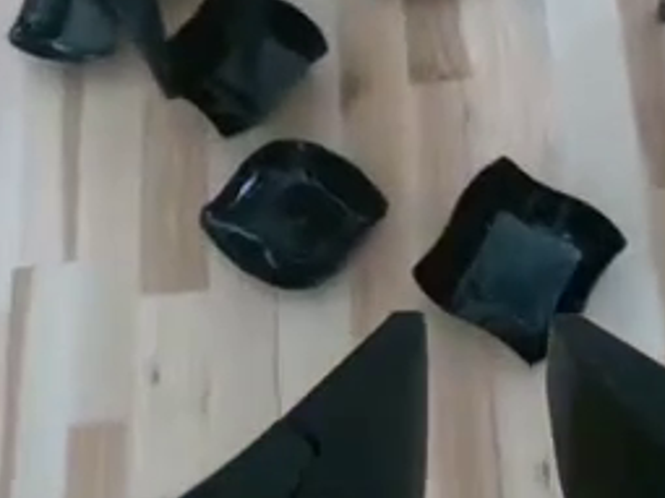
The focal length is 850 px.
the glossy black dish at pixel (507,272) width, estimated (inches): 3.3
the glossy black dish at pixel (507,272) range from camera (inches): 17.8
